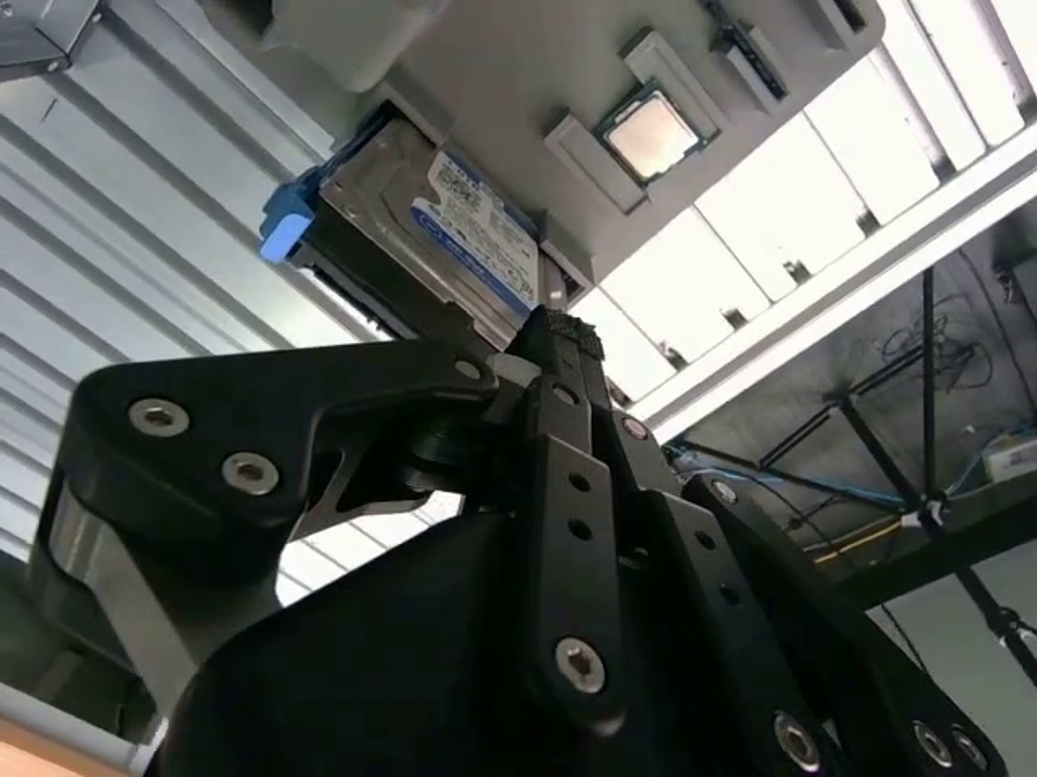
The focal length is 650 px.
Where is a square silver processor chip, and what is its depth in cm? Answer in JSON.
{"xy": [650, 136], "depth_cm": 28.9}
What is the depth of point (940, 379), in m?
1.316
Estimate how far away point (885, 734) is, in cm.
7.8
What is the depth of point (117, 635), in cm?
7.0
